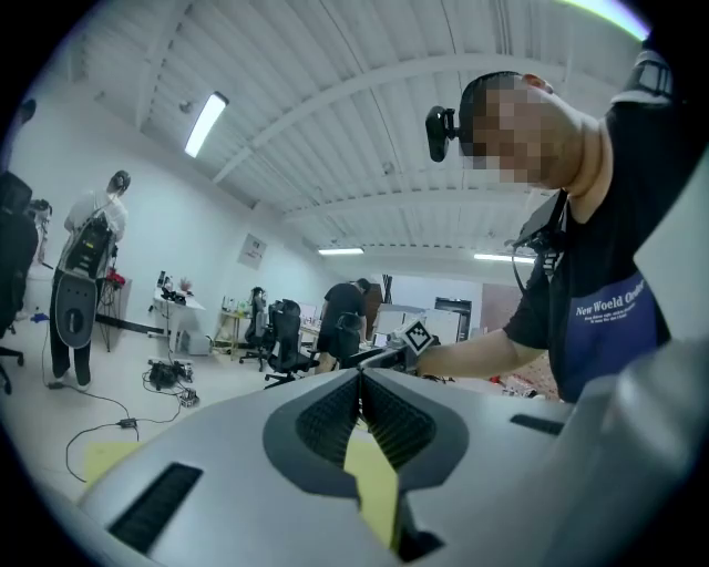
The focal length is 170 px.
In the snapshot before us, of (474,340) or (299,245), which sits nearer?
(474,340)

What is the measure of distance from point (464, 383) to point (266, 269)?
543.0cm

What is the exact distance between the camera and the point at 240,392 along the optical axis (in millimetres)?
1491

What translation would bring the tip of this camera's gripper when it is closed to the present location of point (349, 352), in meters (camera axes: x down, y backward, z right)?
(0.621, -1.501, -0.086)

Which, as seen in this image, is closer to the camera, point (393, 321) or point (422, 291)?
point (393, 321)

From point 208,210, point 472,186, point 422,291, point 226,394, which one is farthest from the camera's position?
point 422,291

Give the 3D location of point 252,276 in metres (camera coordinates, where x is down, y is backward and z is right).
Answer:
(-0.187, -2.987, -2.077)

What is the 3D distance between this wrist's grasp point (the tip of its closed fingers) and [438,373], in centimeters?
35.3

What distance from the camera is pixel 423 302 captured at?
24.018 feet

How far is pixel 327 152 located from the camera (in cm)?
171.5

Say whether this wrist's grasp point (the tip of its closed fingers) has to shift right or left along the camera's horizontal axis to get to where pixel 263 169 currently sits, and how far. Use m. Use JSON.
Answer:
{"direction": "left", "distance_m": 1.470}

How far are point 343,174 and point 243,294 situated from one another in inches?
108.07

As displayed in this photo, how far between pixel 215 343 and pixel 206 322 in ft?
1.313

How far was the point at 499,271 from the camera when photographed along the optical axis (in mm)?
2905

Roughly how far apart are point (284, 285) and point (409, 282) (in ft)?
17.700

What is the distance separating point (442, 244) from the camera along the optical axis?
313.1 centimetres

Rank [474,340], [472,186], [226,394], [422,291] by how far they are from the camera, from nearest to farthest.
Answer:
[474,340] < [226,394] < [472,186] < [422,291]

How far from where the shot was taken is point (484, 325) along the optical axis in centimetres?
579.8

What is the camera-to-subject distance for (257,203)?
9.584 feet

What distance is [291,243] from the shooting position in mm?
3754

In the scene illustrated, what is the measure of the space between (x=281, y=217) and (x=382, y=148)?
2662 millimetres

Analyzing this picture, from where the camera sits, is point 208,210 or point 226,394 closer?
point 226,394

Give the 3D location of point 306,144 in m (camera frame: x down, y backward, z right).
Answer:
(-1.712, -1.622, -0.615)

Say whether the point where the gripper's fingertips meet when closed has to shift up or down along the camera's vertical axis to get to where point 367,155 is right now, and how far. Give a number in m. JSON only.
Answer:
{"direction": "up", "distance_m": 1.589}

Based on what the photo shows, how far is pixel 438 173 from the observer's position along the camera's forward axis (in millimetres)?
1658

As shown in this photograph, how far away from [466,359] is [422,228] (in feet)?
9.576

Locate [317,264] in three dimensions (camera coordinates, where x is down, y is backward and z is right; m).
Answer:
(-0.597, -4.508, -1.097)
